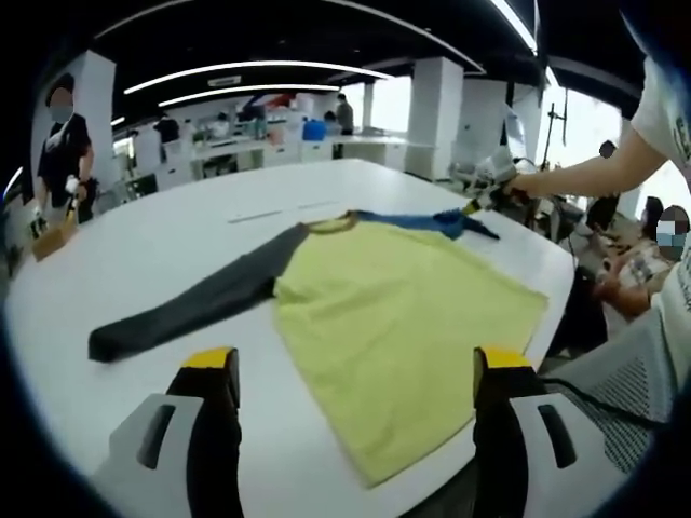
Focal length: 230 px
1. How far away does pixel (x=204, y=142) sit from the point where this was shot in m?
roughly 3.796 m
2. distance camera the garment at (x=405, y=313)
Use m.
roughly 0.272 m
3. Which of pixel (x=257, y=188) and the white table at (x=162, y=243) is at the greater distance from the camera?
pixel (x=257, y=188)
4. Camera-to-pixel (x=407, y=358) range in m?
roughly 0.216 m
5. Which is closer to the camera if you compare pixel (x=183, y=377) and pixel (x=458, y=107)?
pixel (x=183, y=377)
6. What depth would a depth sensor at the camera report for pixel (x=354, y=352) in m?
roughly 0.222 m
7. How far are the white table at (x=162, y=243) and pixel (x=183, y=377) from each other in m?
roughly 0.488 m
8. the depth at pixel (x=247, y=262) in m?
roughly 0.342 m
